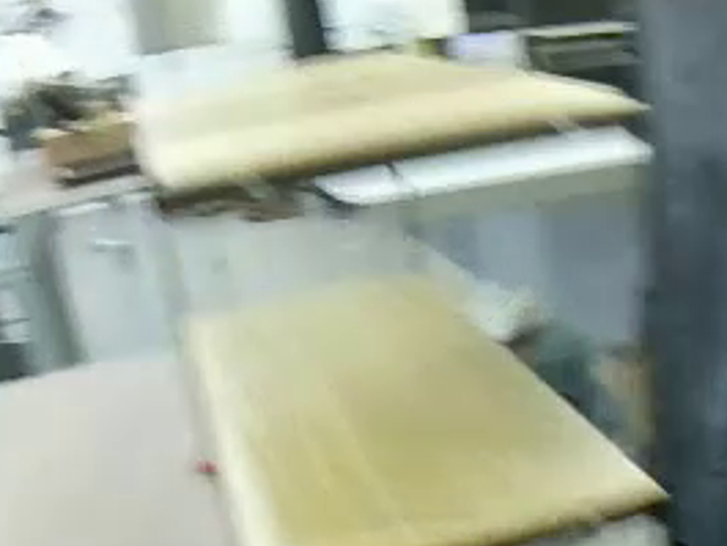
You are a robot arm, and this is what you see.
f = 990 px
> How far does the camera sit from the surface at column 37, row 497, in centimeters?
86.9 centimeters
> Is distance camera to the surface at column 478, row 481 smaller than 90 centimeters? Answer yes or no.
yes
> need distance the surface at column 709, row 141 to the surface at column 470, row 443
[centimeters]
28.9 centimeters
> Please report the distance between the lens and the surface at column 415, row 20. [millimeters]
5855 millimeters
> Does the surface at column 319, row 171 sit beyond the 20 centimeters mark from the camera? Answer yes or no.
yes
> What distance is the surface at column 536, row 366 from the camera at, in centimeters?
221.4 centimeters
